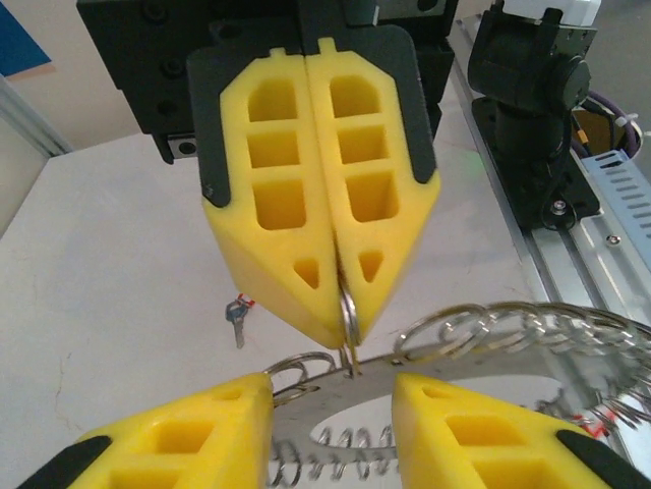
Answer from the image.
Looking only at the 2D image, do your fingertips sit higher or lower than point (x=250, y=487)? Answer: Higher.
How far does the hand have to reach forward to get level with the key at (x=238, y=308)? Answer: 27.3 centimetres.
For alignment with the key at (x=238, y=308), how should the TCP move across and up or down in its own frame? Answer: Left: 9.4 centimetres, down: 16.6 centimetres.
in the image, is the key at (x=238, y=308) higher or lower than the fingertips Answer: Higher.
